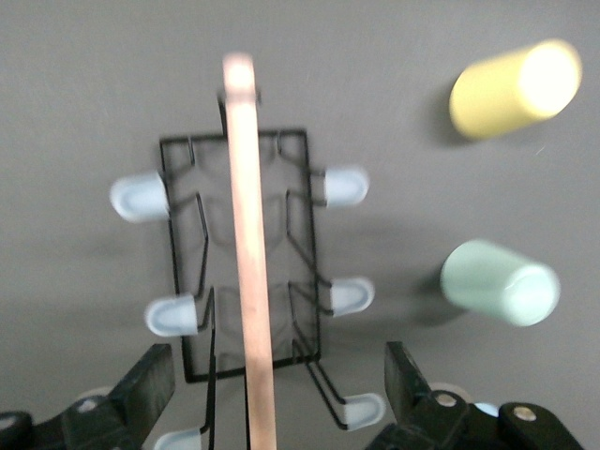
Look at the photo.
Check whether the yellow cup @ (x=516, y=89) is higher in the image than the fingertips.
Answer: Yes.
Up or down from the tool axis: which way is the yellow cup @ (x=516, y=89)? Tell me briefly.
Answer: Move the gripper up.
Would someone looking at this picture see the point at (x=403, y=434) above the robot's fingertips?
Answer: No.
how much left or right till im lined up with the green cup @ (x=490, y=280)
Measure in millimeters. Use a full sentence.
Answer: The lateral shift required before the jaws line up with the green cup @ (x=490, y=280) is 182 millimeters right.
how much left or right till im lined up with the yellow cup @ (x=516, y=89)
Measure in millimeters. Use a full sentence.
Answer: The lateral shift required before the jaws line up with the yellow cup @ (x=516, y=89) is 187 millimeters right.
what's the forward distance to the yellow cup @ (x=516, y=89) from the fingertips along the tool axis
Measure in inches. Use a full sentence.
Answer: The remaining forward travel before the fingers are even with the yellow cup @ (x=516, y=89) is 5.9 inches.
